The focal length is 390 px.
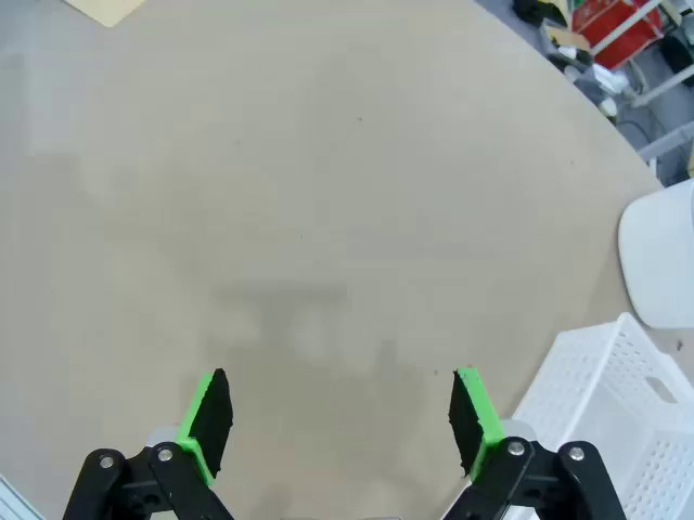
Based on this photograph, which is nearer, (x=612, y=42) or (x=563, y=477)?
(x=563, y=477)

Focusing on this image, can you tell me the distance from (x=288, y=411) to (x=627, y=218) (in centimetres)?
33.4

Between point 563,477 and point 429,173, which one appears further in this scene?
point 429,173

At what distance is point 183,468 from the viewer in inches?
3.23

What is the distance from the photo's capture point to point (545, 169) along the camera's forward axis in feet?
0.988

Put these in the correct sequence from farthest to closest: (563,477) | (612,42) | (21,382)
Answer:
(612,42) → (21,382) → (563,477)

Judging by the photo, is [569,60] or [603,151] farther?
[569,60]

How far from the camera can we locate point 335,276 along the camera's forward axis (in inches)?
10.09

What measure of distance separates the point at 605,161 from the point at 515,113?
0.369ft

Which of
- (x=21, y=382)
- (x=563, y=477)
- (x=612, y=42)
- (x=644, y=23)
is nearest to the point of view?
(x=563, y=477)

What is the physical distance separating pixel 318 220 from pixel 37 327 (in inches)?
8.46

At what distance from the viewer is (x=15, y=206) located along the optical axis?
0.713 feet

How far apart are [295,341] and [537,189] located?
22.6 cm

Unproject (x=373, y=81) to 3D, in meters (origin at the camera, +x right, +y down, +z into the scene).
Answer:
(0.020, -0.145, 0.282)

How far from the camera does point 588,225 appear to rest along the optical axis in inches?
11.93

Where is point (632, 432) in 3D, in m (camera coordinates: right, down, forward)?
(0.276, 0.158, 0.286)

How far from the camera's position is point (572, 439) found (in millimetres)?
271

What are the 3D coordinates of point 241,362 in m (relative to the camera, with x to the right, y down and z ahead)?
(-0.067, 0.059, 0.238)

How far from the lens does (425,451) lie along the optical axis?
25.2 cm

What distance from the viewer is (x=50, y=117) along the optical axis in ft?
0.754

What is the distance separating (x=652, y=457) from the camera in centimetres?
27.3

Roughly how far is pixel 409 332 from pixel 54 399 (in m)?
0.254

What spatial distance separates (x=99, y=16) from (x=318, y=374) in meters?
0.353
